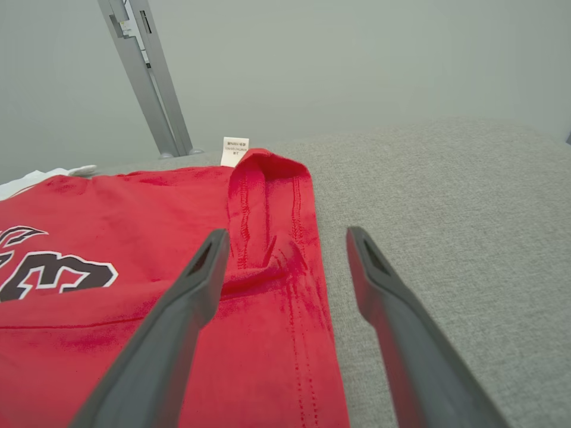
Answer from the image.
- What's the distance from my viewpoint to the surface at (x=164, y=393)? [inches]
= 2.2
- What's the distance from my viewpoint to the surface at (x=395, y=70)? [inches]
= 23.2
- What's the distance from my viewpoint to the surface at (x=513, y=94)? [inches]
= 25.5
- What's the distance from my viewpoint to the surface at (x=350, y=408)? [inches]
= 5.2
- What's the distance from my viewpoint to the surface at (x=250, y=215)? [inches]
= 8.5
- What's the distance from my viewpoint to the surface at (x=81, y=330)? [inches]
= 5.9
